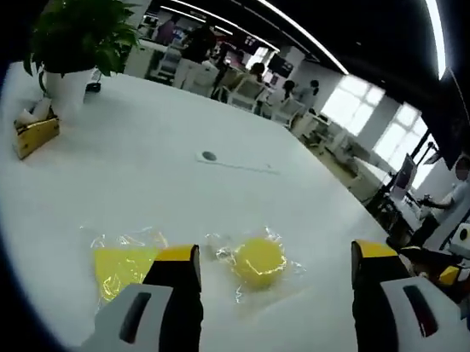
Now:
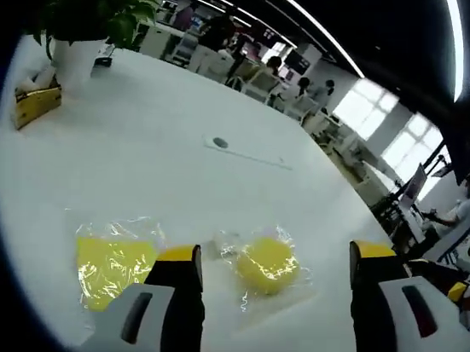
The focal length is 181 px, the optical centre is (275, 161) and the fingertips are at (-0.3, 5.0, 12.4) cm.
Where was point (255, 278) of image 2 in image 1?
[248, 274]
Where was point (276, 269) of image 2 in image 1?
[268, 266]
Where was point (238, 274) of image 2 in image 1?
[234, 272]
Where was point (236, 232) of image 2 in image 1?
[228, 235]
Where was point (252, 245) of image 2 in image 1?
[244, 245]
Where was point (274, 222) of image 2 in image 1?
[262, 224]
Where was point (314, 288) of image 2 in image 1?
[306, 281]
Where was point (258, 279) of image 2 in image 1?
[252, 276]
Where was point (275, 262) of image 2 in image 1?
[266, 260]
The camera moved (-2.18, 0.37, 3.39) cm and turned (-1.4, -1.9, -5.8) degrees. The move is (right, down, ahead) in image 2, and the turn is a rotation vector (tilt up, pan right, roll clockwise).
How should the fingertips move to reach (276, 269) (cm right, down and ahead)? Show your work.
Same point in image 1: (268, 266)
Lens distortion: too large to triangulate
Depth: about 20.5 cm
Right of the camera: about 0.2 cm
Down from the camera: about 14.0 cm
From the fingertips = (right, down, depth) - fingertips = (0.2, 14.0, 20.5) - (-0.3, 5.0, 12.4) = (0.5, 9.0, 8.1) cm
Is that point where the fingertips would close? no
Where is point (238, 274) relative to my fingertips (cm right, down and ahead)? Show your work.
Same point in image 1: (234, 272)
Lens distortion: large, but it mostly cancels out here
With the camera's turn undone = (234, 272) rotated by (1.4, 1.9, 5.8) degrees = (230, 261)
Shift in y = 261 - 274 = -13 px
Pixels from centre = 261 - 161 = 100 px
Depth = (focal length * move down - pixels from centre * move ahead) / shift = (181 * 0.37 - 100 * 3.39) / (-13) = (66.97 - 339) / (-13) = -272.03 / (-13) = 20.9 cm
Right of the camera: about -5.1 cm
Down from the camera: about 15.5 cm
From the fingertips = (right, down, depth) - fingertips = (-5.1, 15.5, 20.9) - (-0.3, 5.0, 12.4) = (-4.8, 10.5, 8.5) cm
Is that point where the fingertips would close? no
